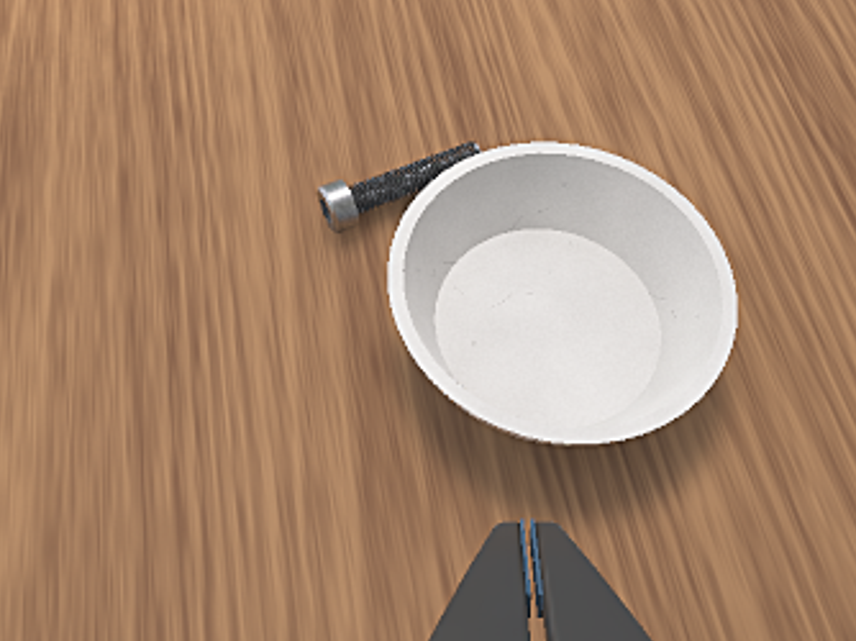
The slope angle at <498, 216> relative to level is 66°.
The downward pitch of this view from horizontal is 61°.
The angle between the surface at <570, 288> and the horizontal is 0°.
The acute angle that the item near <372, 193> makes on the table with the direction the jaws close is 28°.
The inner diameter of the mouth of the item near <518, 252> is 7.1cm.
